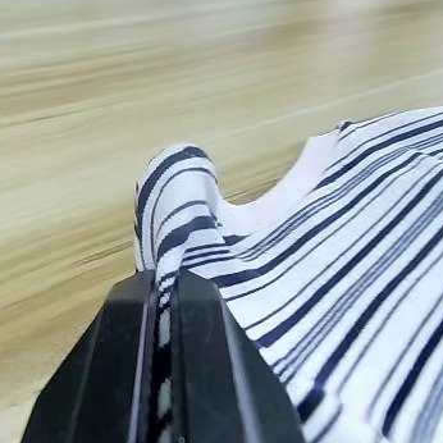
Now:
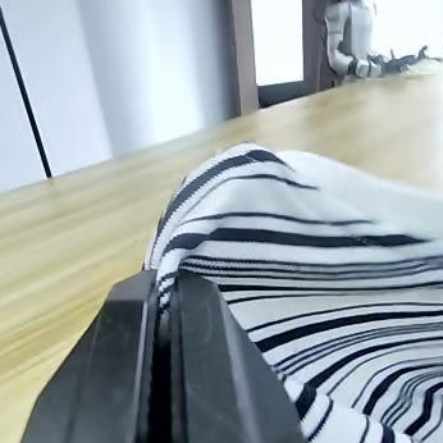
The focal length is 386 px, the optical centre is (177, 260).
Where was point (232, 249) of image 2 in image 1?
moved
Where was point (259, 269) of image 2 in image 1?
moved
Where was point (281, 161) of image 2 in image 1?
moved
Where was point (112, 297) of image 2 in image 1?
on the gripper
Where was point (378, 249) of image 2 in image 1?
moved
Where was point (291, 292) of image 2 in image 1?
moved
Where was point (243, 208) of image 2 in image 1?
moved
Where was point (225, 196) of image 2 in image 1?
moved
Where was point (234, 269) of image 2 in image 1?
moved
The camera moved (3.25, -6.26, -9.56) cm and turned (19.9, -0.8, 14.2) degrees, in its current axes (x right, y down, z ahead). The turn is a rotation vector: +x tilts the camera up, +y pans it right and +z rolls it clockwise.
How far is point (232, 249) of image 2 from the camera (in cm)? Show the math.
Same point in image 1: it moved, so can't triangulate
Depth ≈ 10.8 cm
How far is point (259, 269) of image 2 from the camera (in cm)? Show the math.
Same point in image 1: it moved, so can't triangulate
Depth ≈ 11.4 cm
